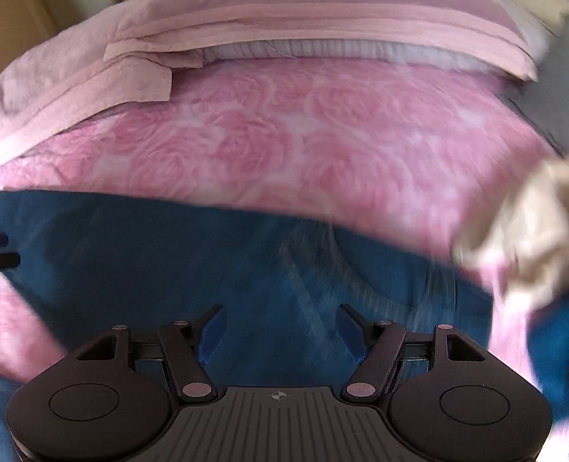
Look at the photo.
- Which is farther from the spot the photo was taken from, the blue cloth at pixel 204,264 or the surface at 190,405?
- The blue cloth at pixel 204,264 is the more distant one.
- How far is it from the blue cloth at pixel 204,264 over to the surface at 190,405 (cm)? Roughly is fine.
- Estimated: 17 cm.
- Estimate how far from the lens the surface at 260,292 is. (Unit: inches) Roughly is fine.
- I'd estimate 8 in.
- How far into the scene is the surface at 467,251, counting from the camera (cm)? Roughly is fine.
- 20 cm, roughly.
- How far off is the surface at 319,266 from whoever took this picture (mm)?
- Somewhere near 208 mm.
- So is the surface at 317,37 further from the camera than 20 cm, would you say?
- yep
